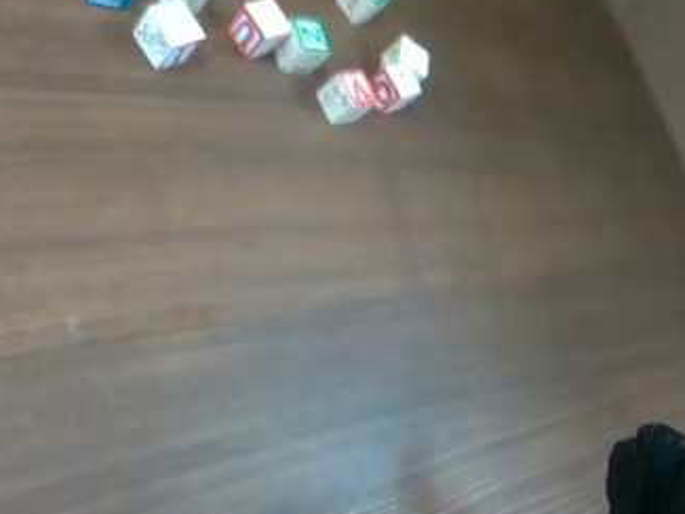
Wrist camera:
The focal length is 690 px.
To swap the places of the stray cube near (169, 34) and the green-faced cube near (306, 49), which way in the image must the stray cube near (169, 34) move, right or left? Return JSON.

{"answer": "right"}

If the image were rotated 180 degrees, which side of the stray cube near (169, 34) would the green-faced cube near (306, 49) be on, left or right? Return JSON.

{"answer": "left"}

